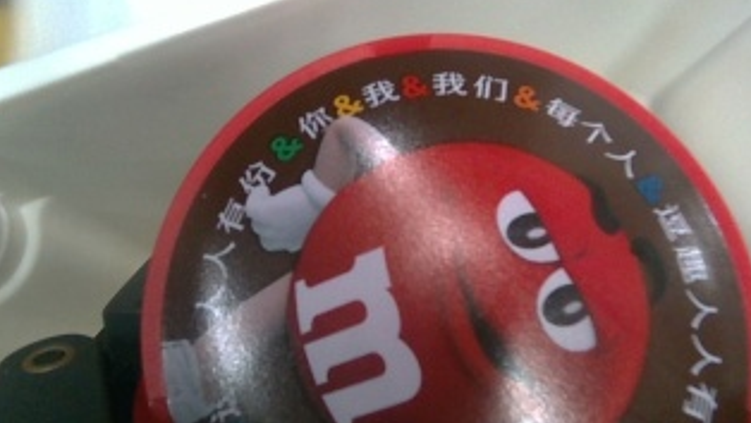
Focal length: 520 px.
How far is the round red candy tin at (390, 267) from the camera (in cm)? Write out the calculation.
True size ~ 5.6 cm
Edge pixels: (151, 267), (749, 267)
Size in pixels = 749 - 151 = 598 px
Distance from the camera = focal length * true size / size in pixels = 520 * 5.6 / 598 = 4.9 cm
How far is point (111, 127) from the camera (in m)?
0.079
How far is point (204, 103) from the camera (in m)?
0.084
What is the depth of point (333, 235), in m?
0.048
